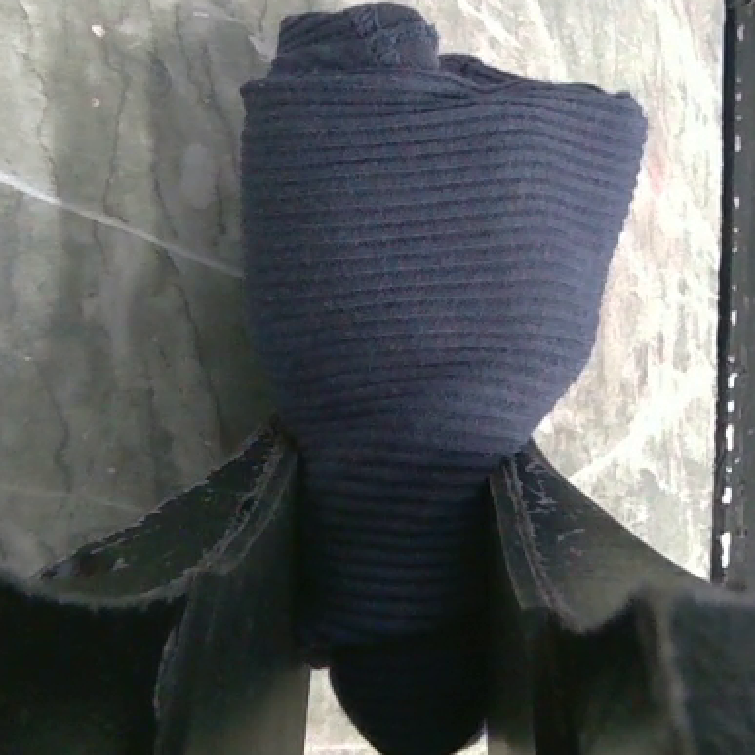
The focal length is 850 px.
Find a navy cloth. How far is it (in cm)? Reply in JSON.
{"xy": [441, 172], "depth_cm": 10.4}
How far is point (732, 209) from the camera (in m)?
0.297
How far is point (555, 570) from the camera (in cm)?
7.4
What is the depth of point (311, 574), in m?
0.109
